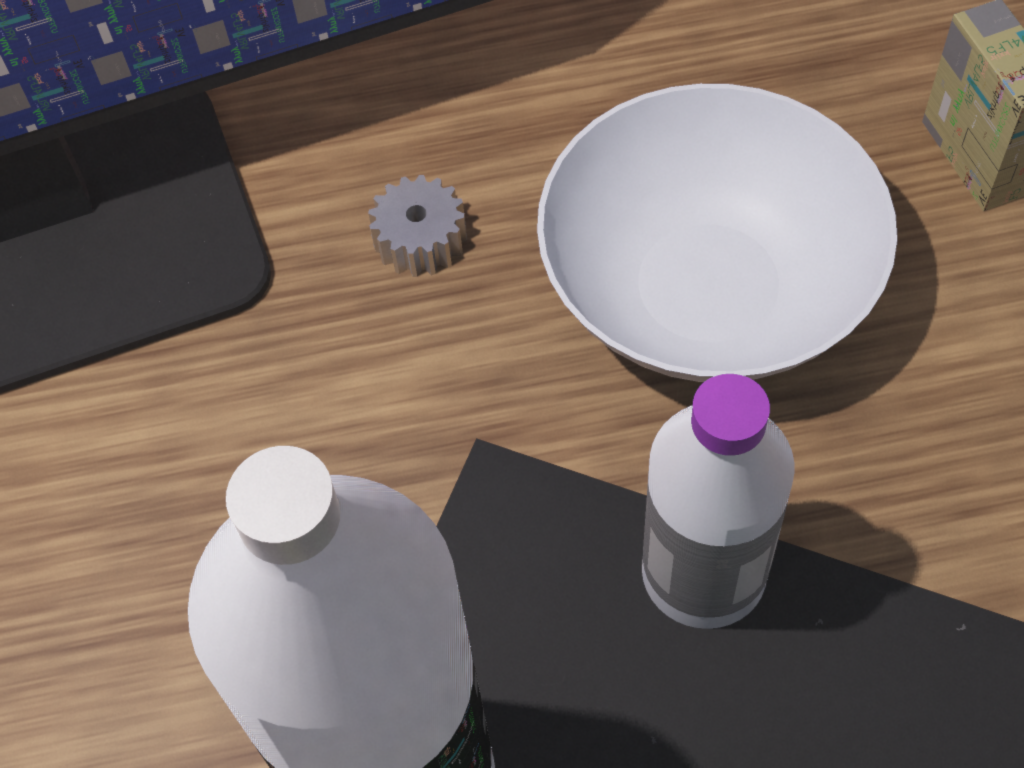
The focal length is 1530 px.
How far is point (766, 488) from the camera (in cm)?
62.3
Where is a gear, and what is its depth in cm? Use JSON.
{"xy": [418, 225], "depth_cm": 82.6}
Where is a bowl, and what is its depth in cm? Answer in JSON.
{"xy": [716, 231], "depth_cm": 83.7}
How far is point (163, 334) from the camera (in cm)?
81.9
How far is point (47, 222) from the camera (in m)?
0.849
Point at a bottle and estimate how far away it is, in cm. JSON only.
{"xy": [336, 623], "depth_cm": 45.5}
